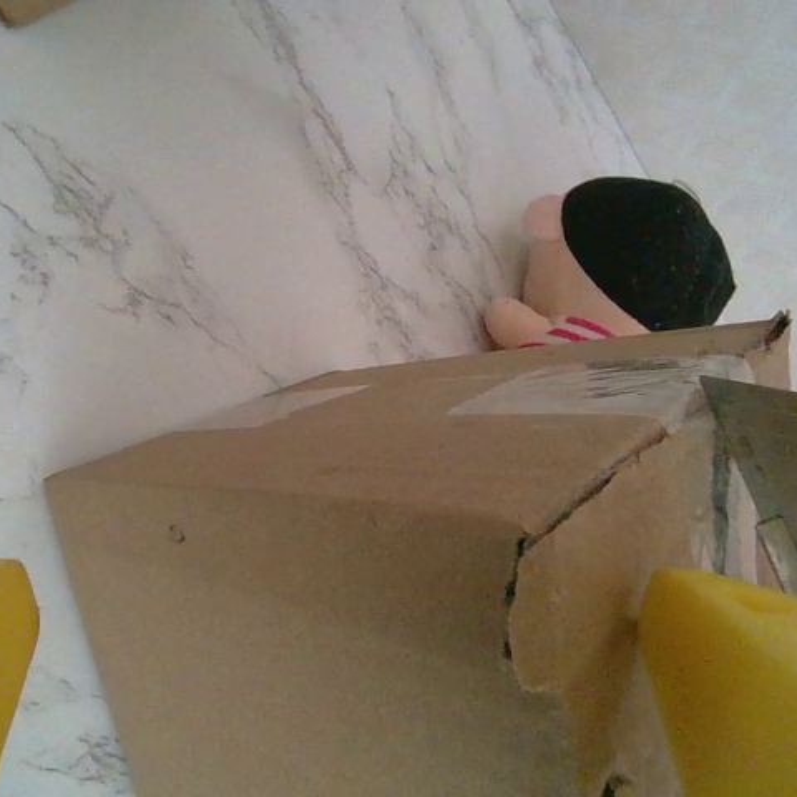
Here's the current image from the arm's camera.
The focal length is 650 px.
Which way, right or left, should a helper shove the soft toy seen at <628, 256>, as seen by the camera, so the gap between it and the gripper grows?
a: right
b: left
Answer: a
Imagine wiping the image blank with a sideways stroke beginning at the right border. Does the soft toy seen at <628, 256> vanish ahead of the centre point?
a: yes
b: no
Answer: a
